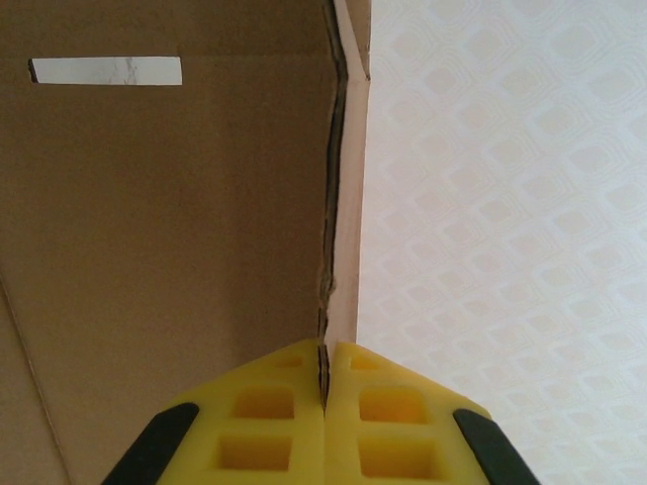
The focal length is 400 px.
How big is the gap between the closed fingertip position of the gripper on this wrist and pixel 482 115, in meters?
0.359

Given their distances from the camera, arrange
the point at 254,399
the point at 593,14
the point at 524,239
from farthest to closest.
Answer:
the point at 524,239, the point at 593,14, the point at 254,399

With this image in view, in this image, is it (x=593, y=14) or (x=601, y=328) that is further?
(x=601, y=328)

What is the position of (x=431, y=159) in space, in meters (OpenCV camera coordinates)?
(0.116, -0.087, 0.422)

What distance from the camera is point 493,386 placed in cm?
51.8

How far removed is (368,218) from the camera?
489mm

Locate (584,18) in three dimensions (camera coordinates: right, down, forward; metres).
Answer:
(0.213, -0.180, 0.317)

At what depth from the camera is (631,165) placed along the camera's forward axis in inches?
13.61

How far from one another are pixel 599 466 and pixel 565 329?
8.39 inches

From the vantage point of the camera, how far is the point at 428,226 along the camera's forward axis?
1.505ft

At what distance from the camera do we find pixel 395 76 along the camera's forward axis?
40.1cm

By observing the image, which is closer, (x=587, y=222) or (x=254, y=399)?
(x=254, y=399)

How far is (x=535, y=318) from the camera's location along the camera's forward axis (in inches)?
17.71

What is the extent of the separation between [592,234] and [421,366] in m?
0.282

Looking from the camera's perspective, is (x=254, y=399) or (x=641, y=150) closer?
(x=254, y=399)

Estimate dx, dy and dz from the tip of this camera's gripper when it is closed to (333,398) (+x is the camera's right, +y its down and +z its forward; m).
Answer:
(0.001, -0.003, -0.029)

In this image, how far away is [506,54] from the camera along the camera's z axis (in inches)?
13.81

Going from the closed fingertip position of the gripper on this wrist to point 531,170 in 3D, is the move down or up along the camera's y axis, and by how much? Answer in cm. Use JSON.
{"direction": "up", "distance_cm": 9.9}

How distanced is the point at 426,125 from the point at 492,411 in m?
0.397

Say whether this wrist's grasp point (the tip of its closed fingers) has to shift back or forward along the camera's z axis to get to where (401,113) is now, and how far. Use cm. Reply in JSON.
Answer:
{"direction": "forward", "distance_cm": 32.0}

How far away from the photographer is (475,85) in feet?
1.223

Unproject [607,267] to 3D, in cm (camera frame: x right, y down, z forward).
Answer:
(28.5, 2.6, 39.1)

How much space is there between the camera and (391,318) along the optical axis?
543mm

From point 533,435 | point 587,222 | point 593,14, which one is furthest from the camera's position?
point 533,435

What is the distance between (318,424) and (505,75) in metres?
0.386

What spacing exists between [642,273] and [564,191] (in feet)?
0.361

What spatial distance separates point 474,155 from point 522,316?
0.654 feet
